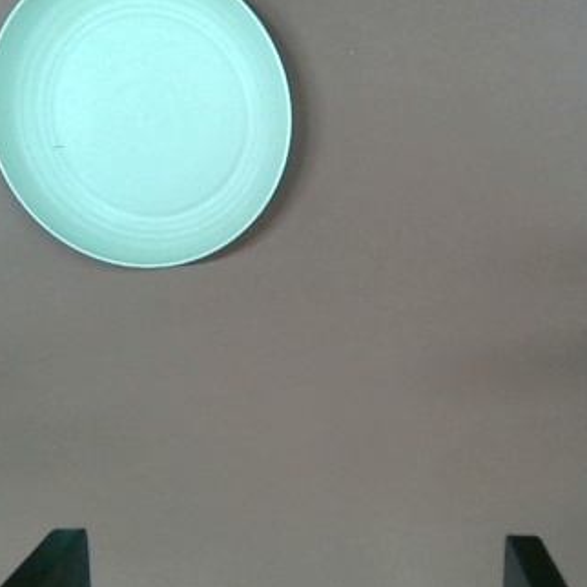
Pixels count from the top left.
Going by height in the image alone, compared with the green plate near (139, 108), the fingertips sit lower.
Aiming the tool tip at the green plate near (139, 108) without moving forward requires 14.5 cm to the left and 15.4 cm up.
